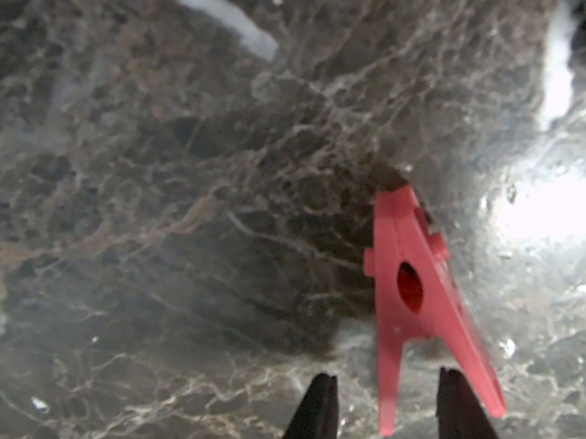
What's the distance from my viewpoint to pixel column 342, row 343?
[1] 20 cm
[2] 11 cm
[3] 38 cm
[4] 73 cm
2
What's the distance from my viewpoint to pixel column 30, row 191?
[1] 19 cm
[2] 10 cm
2
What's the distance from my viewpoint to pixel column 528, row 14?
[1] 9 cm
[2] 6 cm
2
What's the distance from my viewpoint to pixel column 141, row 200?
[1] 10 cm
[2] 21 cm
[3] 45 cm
1
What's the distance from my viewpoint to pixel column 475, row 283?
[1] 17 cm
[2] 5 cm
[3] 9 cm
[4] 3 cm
3
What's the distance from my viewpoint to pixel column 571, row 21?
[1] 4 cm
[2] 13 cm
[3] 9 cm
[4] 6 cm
4
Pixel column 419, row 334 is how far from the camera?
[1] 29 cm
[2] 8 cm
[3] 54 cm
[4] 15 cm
2
